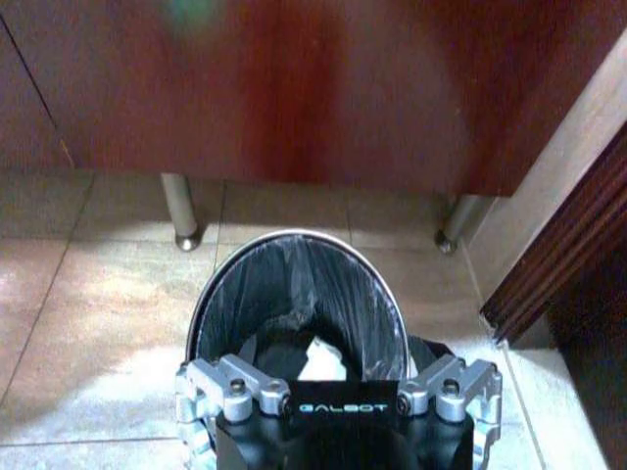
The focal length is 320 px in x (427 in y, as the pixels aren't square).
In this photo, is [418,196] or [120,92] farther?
[418,196]

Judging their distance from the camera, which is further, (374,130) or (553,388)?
(553,388)

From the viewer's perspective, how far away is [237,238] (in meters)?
0.71

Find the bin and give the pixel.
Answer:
[294,258]

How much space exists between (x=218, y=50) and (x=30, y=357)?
51.5 centimetres

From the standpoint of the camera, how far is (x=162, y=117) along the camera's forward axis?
451mm

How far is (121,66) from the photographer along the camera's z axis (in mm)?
403

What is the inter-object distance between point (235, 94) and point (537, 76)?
1.411ft

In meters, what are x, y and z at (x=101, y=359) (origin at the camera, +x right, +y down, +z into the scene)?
(-0.377, 0.155, 0.557)

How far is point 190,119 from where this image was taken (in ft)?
1.50

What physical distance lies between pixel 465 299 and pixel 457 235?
109 millimetres

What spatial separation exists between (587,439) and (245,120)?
2.326 feet

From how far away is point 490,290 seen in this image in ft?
2.22

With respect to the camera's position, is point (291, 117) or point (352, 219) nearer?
point (291, 117)

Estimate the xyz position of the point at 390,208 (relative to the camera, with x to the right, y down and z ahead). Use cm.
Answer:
(18.7, -6.4, 80.3)

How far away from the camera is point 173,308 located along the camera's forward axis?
2.022ft

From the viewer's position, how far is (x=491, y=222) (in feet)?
2.22

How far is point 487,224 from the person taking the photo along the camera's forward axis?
688 mm
